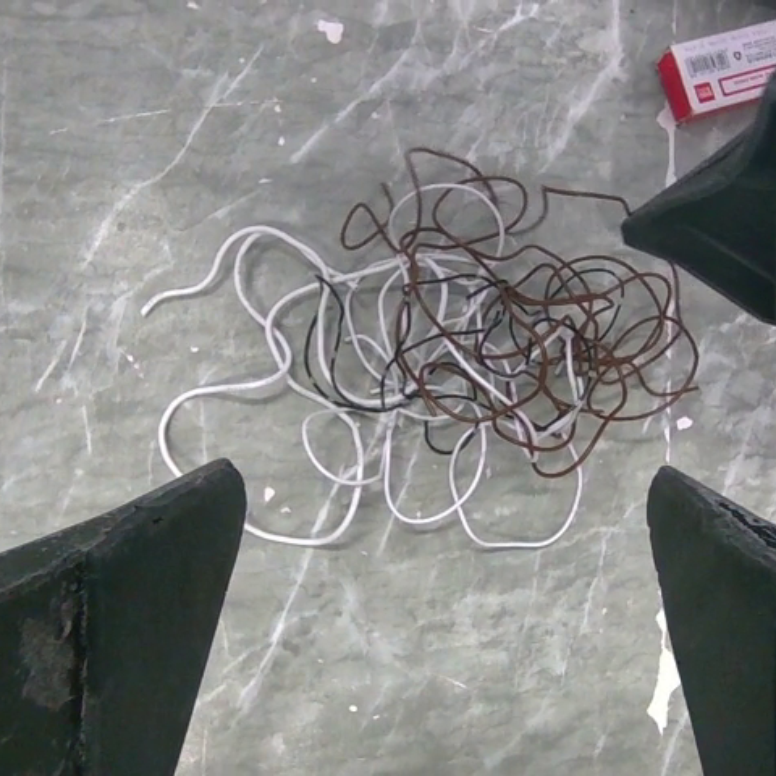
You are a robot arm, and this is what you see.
the small red-and-white box at (718, 68) L-R distance from jaws = Right 132 millimetres.
jaw tips to the small red-and-white box at (718, 68) forward along the approach axis = 279 millimetres.
